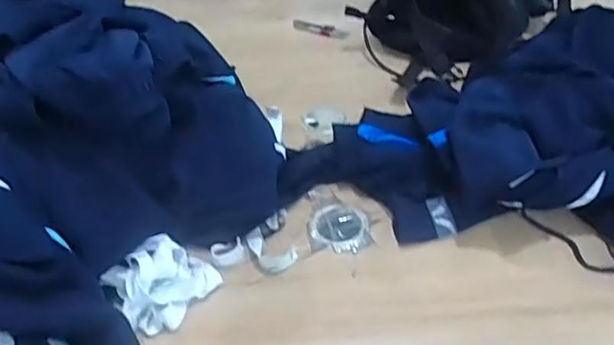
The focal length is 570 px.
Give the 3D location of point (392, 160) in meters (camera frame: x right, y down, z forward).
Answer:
(0.102, -0.014, 0.686)

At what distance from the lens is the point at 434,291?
1.928 ft

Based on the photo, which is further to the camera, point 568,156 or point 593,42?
point 593,42

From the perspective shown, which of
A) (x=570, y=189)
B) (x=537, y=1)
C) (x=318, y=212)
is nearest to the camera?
(x=570, y=189)

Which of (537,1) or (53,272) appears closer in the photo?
(53,272)

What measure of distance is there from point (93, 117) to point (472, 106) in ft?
1.36

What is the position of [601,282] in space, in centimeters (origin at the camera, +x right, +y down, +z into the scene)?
(30.0, 11.2, 58.4)

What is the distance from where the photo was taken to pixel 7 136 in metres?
0.55

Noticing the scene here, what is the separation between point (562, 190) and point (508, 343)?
0.17m

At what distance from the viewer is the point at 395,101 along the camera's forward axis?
800 millimetres

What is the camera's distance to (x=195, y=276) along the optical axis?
592 millimetres

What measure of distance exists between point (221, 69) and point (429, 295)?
0.44m

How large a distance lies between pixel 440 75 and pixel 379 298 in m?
0.40

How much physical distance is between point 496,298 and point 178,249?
338mm

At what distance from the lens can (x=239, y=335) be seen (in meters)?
0.57

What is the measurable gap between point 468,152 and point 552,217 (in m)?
0.12

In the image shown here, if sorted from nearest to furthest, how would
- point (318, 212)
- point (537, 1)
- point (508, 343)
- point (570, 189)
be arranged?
point (508, 343), point (570, 189), point (318, 212), point (537, 1)

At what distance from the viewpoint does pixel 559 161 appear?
0.59 metres

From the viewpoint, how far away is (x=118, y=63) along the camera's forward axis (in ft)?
1.77

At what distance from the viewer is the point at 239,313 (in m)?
0.59

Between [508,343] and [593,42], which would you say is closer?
[508,343]

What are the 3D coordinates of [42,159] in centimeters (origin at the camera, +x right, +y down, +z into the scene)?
(-25.5, -1.3, 55.2)

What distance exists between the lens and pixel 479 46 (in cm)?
88.4
